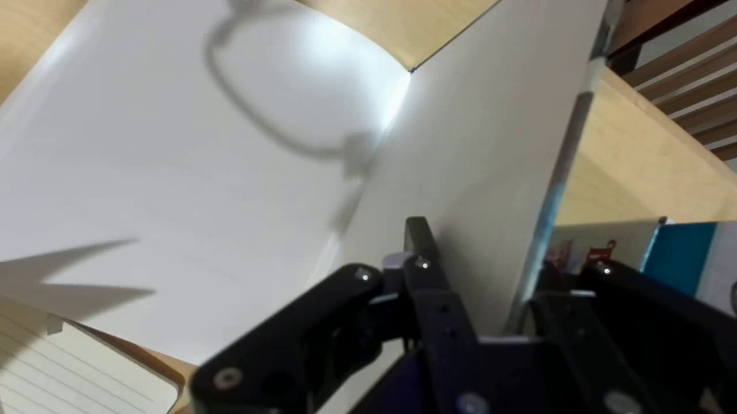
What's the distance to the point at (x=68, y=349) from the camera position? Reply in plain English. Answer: Close to 24.6 cm.
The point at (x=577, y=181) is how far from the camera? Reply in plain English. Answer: Roughly 39.1 cm from the viewpoint.
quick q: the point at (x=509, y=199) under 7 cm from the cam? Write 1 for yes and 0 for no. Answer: 0
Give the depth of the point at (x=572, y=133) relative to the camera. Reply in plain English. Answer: Roughly 11.6 cm.
